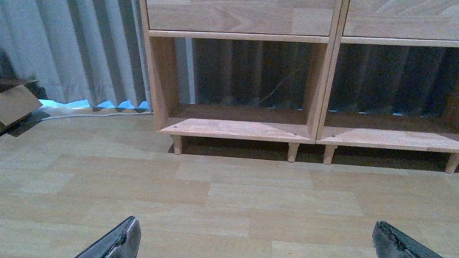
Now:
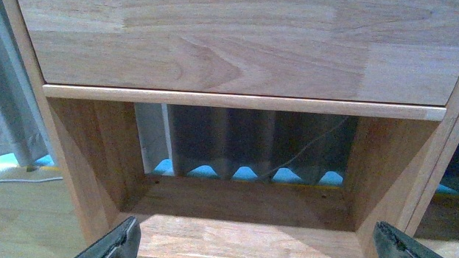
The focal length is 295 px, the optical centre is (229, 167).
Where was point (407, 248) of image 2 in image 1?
on the gripper
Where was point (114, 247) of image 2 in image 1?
on the gripper
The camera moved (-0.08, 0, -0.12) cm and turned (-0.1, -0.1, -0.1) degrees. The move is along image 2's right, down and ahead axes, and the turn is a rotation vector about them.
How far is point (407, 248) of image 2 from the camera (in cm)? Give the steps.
Same point in image 1: it moves with the camera, so can't triangulate
Depth ≈ 8.5 cm
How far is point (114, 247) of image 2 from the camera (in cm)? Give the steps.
Same point in image 1: it moves with the camera, so can't triangulate
Depth ≈ 8.2 cm
